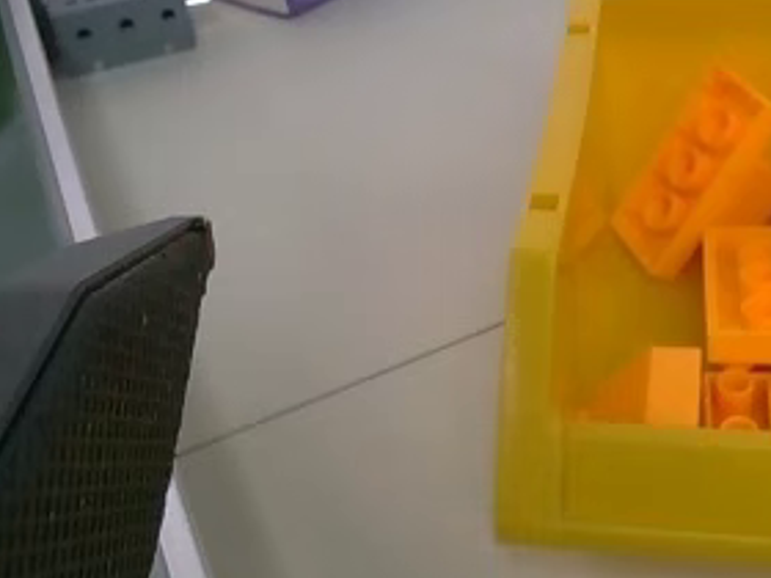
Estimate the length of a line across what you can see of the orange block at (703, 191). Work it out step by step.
Actual span ≈ 6.4 cm
Edges: (645, 269), (770, 101)
Span in pixels = sqrt((770 - 645)^2 + (269 - 101)^2) = 209 px
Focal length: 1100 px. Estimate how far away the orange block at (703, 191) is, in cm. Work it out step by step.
Depth = focal length * actual span / span in pixels = 1100 * 6.4 / 209 = 33.7 cm
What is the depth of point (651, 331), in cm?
32.4
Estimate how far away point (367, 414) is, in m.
0.319
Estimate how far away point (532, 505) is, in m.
0.247
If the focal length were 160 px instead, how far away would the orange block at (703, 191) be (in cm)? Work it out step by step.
Depth = focal length * actual span / span in pixels = 160 * 6.4 / 209 = 4.9 cm
